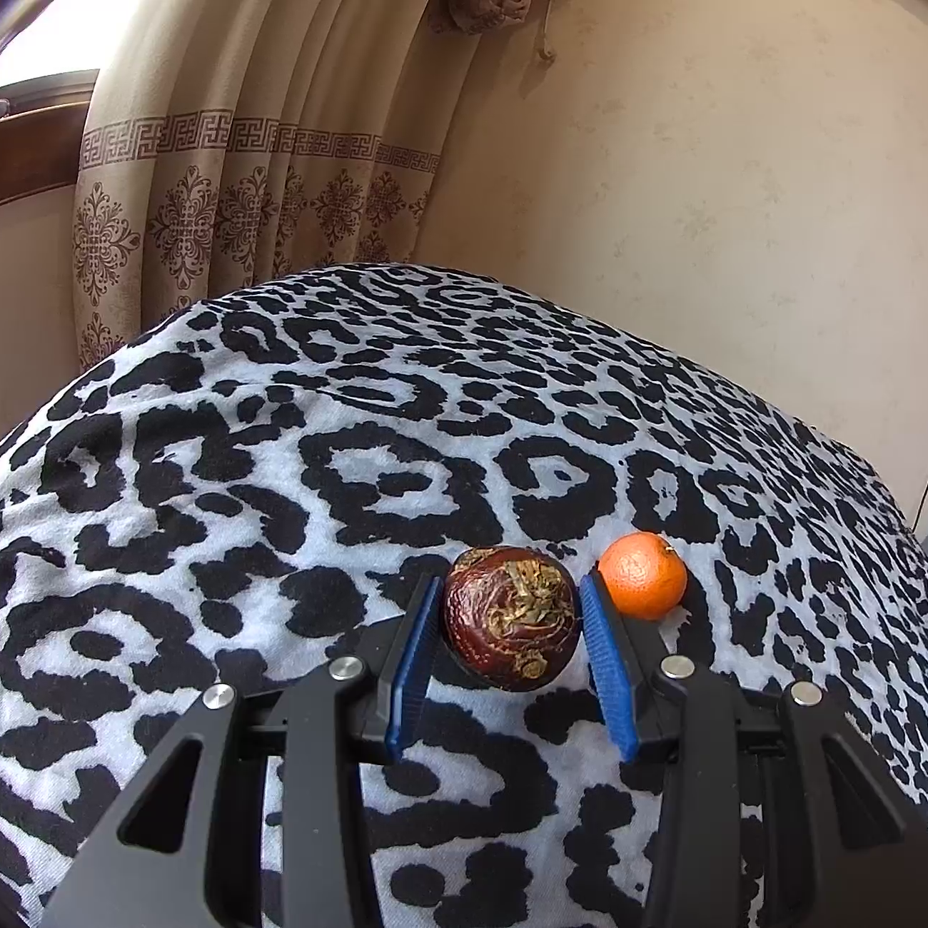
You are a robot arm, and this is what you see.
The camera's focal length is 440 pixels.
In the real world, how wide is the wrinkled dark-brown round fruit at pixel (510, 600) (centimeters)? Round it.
3
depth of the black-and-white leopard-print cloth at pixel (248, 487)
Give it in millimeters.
168
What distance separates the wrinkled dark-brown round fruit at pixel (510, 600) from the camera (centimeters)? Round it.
10
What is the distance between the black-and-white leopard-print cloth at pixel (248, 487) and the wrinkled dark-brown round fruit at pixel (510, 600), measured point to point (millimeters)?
133
